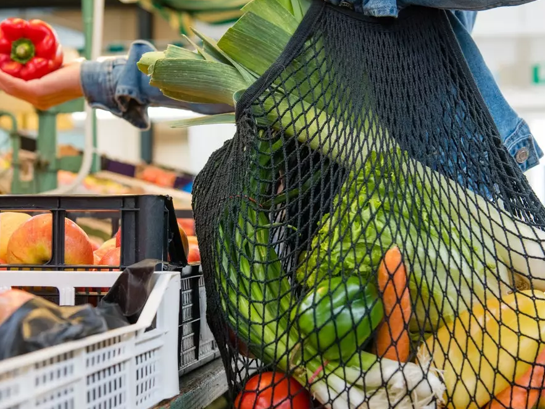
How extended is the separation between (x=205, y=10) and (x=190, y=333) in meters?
2.28

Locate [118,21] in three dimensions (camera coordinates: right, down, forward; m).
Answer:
(-1.85, -2.20, 8.14)

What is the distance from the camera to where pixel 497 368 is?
77cm

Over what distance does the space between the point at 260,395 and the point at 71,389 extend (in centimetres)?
29

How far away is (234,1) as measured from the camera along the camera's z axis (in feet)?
9.76

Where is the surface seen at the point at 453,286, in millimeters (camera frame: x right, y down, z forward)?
(215, 98, 820)

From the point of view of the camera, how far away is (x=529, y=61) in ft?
21.5

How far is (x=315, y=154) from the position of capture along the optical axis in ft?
3.15

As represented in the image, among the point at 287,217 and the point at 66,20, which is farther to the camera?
the point at 66,20

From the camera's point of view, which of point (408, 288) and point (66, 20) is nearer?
point (408, 288)

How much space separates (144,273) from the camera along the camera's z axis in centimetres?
75

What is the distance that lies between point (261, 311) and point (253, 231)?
102 millimetres

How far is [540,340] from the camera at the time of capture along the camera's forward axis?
769mm

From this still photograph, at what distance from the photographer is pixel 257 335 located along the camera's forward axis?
814 millimetres

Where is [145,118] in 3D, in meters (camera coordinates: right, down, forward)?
(-0.26, -0.17, 1.37)

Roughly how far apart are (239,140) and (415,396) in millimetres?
383

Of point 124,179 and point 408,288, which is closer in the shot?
point 408,288

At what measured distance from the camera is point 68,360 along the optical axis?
57 centimetres

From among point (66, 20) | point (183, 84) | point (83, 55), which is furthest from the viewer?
point (66, 20)

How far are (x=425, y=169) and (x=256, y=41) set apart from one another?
0.32 m

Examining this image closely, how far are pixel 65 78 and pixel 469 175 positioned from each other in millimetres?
878

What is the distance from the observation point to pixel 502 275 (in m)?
0.85

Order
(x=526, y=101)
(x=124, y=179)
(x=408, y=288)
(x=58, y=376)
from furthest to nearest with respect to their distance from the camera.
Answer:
1. (x=526, y=101)
2. (x=124, y=179)
3. (x=408, y=288)
4. (x=58, y=376)
